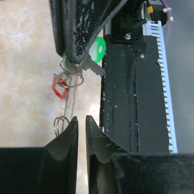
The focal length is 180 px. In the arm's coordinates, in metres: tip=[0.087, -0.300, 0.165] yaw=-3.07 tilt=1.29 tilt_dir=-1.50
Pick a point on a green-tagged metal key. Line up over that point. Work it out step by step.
Green-tagged metal key: pixel (98, 47)
Spot straight below the gripper: (80, 146)
Gap right in the picture ≈ 0.011 m
Gap up in the picture ≈ 0.050 m
Picture right, in the arm's axes = (cos(yaw), sin(yaw)) = (cos(-3.07), sin(-3.07)) = (-0.997, -0.072)
Picture up, in the arm's axes = (-sin(yaw), cos(yaw)) = (0.072, -0.997)
Move = gap right · picture right + gap up · picture up = 0.011 · (-0.997, -0.072) + 0.050 · (0.072, -0.997) = (-0.007, -0.051) m
New position = tip + move = (0.087, -0.300) + (-0.007, -0.051) = (0.080, -0.351) m
Distance to move = √((-0.007)² + (-0.051)²) = 0.051 m
Lined up before moving (within 0.02 m)? 0.051 ≥ 0.02, so no
